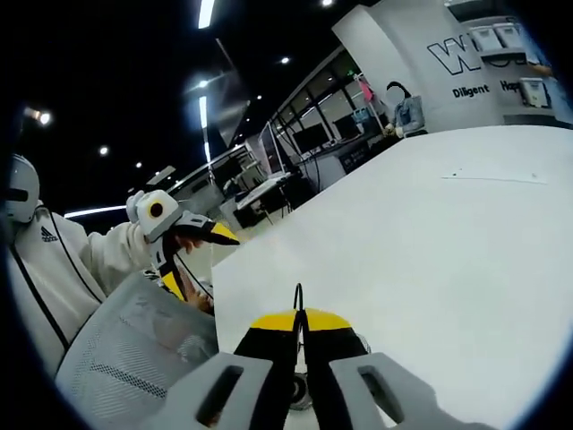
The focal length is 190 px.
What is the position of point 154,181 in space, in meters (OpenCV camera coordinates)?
(-3.792, -1.041, 4.018)

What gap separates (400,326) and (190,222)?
31.8 centimetres

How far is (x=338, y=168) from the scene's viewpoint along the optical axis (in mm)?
2031

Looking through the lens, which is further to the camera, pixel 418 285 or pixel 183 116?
pixel 183 116

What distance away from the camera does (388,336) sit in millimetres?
146

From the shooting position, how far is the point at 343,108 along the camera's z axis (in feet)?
10.44

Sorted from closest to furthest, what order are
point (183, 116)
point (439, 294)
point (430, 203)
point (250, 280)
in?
point (439, 294) → point (430, 203) → point (250, 280) → point (183, 116)

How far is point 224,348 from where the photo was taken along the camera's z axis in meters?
0.23

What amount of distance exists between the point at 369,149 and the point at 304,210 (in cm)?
181.5

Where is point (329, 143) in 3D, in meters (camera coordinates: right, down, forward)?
(0.519, -1.155, 2.683)

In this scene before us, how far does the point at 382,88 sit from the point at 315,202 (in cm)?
221.5

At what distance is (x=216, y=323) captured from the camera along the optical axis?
11.70 inches

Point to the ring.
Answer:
(299, 297)

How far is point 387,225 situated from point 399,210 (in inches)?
2.10

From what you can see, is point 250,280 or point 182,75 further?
point 182,75

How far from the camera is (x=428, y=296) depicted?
15.6cm

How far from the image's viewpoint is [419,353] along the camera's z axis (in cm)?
11.0

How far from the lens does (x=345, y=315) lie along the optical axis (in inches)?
7.85
